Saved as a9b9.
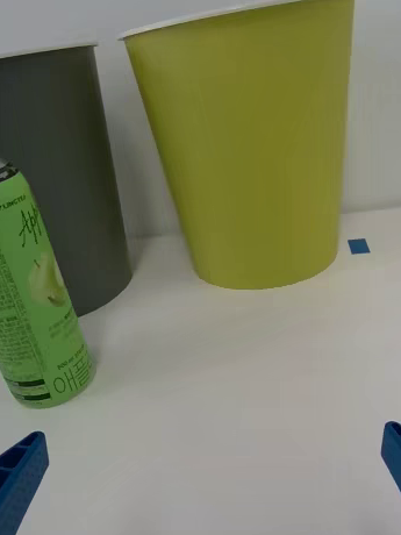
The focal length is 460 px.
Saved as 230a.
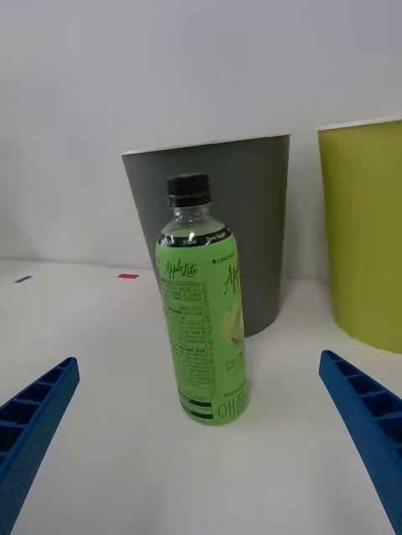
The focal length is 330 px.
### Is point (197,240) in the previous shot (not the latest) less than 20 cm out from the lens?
no

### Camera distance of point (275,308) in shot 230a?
43.1 cm

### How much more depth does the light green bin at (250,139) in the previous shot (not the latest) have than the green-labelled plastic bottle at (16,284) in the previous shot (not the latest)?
8.5 cm

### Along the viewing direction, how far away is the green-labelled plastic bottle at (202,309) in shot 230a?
23.6 cm

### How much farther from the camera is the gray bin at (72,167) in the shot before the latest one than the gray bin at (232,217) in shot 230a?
6.8 cm

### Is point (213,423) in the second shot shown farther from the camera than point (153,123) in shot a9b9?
no

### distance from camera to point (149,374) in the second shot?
35.7 cm

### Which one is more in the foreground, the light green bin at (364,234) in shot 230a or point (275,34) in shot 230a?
the light green bin at (364,234) in shot 230a

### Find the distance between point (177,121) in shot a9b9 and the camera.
38.5 cm

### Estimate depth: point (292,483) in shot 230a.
22.5 cm

